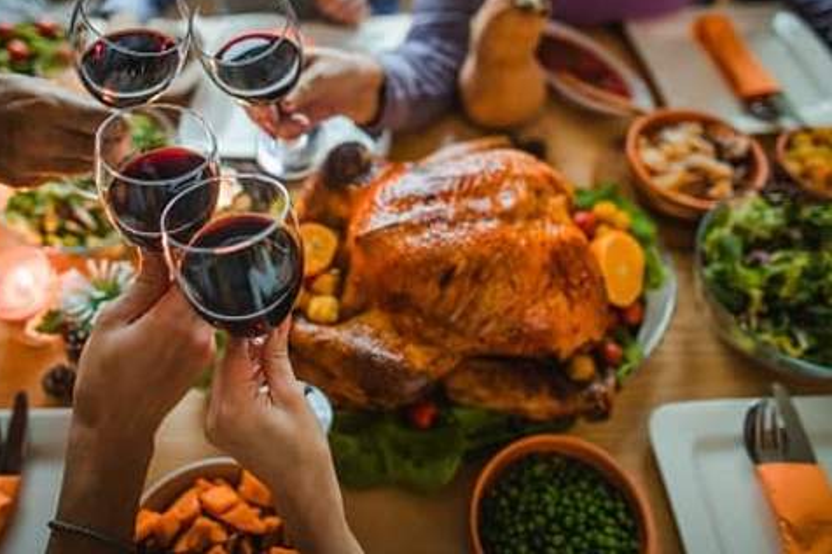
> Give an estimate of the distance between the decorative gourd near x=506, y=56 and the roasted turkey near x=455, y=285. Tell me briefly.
About 0.30 m.
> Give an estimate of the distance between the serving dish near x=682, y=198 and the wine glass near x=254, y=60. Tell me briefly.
About 0.48 m.
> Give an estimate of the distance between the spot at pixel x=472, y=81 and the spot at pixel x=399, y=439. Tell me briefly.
About 0.44 m.
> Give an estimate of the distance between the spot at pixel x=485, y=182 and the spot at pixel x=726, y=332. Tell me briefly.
About 0.28 m.
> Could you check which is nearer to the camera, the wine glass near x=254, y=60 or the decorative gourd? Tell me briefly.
Looks like the wine glass.
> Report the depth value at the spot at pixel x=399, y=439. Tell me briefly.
Roughly 1.21 m.
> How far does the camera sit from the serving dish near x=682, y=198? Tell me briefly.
Approximately 1.36 m.
